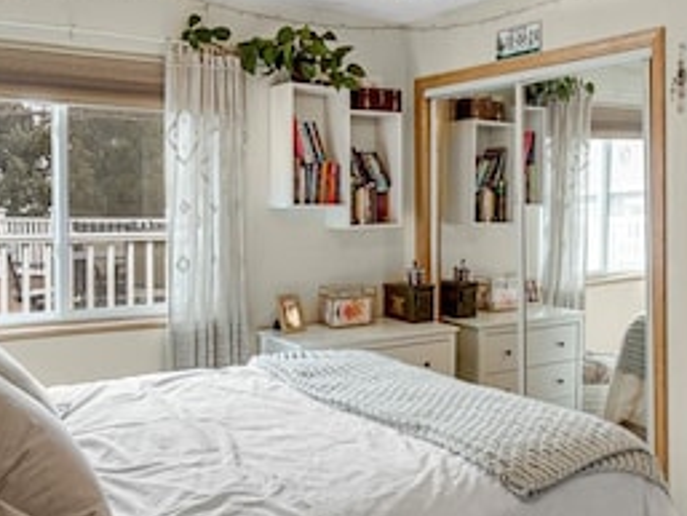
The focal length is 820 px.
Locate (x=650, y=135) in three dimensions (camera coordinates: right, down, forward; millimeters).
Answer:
(1198, -479, 3064)

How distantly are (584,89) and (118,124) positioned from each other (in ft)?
6.95

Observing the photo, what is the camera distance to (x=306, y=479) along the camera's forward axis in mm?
1820

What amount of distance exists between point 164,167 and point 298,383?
1.61 metres

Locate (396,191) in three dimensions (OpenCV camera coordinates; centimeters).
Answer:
(31, -37, 448)

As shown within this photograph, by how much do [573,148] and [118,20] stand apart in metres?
2.12

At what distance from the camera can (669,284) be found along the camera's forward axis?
3.01m

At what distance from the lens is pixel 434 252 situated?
14.7 ft

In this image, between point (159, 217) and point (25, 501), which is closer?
point (25, 501)

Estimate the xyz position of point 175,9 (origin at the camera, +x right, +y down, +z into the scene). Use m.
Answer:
(-0.77, -1.16, 3.86)

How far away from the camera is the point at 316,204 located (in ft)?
13.5

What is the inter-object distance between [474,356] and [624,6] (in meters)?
1.88

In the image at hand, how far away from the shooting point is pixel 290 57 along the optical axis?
397cm

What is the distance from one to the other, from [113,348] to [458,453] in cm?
228

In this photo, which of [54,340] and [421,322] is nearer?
[54,340]

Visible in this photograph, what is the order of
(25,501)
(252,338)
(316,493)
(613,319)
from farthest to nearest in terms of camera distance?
(252,338), (613,319), (316,493), (25,501)

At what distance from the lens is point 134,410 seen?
2.45m

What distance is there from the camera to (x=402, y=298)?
440 centimetres

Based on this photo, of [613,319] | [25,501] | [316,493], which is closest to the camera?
[25,501]

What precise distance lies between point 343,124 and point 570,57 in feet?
4.05

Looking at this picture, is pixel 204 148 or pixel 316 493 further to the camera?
pixel 204 148

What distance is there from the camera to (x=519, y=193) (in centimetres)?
391

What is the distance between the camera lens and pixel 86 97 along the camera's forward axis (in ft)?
12.1
